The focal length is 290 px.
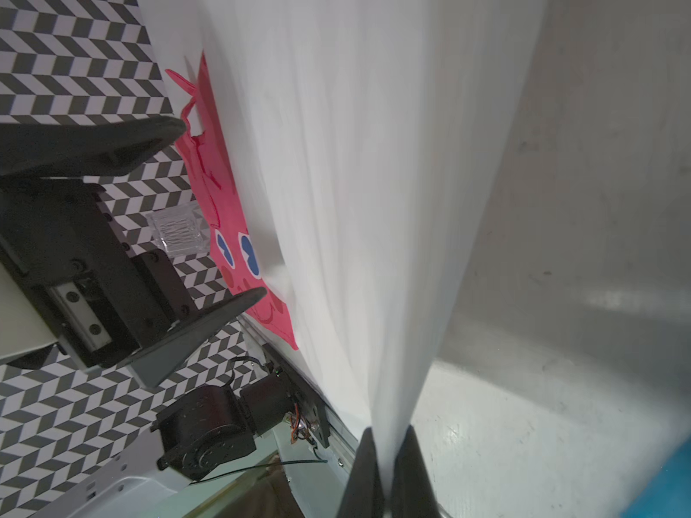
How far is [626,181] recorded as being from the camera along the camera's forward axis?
6.6 cm

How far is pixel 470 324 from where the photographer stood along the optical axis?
0.376 ft

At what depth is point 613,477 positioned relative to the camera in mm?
88

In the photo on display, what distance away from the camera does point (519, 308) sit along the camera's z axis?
0.315ft

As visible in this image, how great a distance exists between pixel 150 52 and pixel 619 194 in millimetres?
631

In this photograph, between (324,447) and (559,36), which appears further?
(324,447)

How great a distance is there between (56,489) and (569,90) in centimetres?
91.5

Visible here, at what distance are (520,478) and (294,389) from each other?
279 millimetres

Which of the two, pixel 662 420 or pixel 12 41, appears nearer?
pixel 662 420

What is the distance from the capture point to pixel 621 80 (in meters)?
0.061

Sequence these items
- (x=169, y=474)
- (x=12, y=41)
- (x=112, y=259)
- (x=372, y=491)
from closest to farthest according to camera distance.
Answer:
(x=372, y=491), (x=112, y=259), (x=169, y=474), (x=12, y=41)

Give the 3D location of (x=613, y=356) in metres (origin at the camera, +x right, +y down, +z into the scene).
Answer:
(0.076, 0.026, 0.079)

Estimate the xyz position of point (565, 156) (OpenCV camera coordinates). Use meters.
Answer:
(0.056, -0.025, 0.073)

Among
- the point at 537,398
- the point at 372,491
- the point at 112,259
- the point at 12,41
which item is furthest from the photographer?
the point at 12,41

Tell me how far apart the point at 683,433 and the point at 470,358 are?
0.196ft

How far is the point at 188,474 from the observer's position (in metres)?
0.302

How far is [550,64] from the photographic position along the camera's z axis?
0.069 m

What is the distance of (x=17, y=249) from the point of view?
15.0 centimetres

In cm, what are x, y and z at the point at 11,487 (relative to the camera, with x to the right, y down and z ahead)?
(-59.5, 37.9, 52.8)

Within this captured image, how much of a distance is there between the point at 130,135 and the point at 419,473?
19.3 cm

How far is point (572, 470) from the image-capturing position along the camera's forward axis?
0.098m
